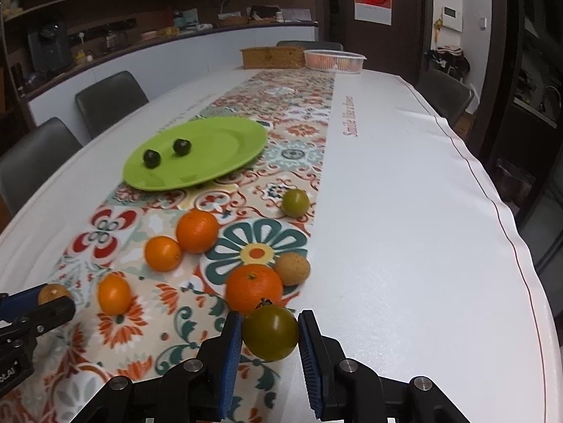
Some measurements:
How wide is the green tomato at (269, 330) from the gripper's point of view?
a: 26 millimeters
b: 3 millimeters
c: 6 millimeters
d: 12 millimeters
a
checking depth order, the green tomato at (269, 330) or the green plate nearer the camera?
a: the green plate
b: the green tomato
b
